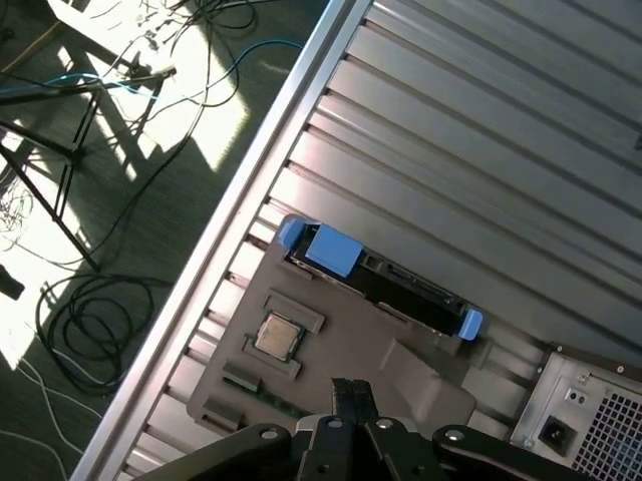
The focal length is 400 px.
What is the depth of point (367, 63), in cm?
38.5
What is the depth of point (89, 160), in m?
1.199
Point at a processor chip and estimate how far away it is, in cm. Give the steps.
Location: (277, 338)
Opposite edges: (260, 328), (295, 345)
Size in the image = sqrt((295 - 260)^2 + (345 - 328)^2) = 39 px
Actual size: about 3.5 cm
Depth = focal length * actual size / size in the image = 400 * 3.5 / 39 = 35.9 cm
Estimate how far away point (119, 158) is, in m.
1.203
